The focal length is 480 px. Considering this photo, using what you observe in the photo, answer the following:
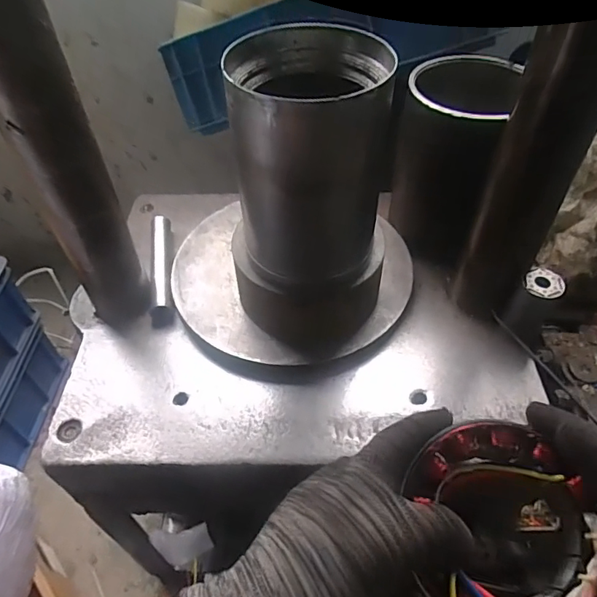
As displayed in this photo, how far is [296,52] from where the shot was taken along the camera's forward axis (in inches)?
14.74

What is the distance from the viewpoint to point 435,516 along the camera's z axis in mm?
255

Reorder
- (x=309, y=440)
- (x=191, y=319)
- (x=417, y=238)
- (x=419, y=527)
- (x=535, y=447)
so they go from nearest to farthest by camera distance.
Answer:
(x=419, y=527) < (x=535, y=447) < (x=309, y=440) < (x=191, y=319) < (x=417, y=238)

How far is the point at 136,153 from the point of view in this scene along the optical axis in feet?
3.453

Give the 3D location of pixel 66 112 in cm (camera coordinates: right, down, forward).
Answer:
(-17.8, -14.3, 37.0)

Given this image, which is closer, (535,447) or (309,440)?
(535,447)

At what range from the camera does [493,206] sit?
1.418 ft

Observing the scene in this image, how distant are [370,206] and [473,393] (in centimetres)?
20.6

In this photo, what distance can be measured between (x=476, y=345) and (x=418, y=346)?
6.0cm

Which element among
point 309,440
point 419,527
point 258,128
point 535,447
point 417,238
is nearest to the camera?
point 419,527

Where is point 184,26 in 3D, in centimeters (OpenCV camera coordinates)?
(-17.8, -42.6, 75.6)

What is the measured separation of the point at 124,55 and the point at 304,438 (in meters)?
0.830

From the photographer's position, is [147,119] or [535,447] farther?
[147,119]

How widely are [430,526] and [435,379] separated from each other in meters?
0.234

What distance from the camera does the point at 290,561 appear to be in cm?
25.1

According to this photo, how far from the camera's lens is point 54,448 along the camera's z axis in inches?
16.92

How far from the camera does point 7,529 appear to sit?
395mm

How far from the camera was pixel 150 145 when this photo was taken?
1.033 m

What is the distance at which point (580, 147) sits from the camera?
14.70 inches

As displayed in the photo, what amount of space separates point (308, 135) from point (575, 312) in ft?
1.620

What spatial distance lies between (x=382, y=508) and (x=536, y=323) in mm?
290

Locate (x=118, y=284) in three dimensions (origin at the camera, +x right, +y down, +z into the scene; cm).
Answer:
(-19.1, -1.5, 51.1)

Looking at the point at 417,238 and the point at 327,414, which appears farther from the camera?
the point at 417,238
